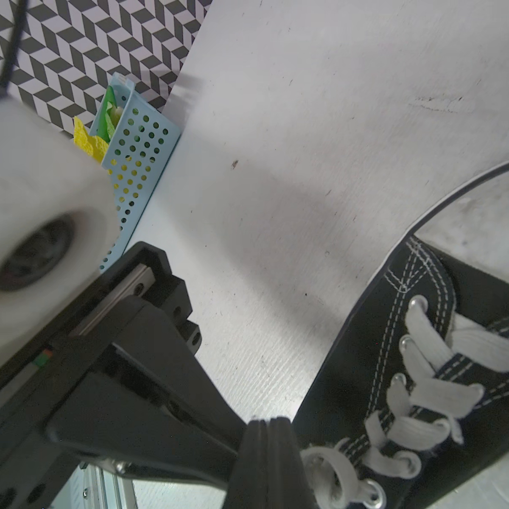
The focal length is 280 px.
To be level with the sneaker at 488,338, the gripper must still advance 1.9 centimeters.
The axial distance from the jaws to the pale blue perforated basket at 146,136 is 36.5 centimeters.
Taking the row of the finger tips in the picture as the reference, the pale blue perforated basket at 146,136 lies above it.
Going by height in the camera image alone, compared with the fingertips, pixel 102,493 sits lower.
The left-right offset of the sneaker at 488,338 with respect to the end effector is 8.4 centimeters to the right.
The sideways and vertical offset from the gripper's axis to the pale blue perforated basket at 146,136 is 14.0 centimeters to the left and 5.7 centimeters up.
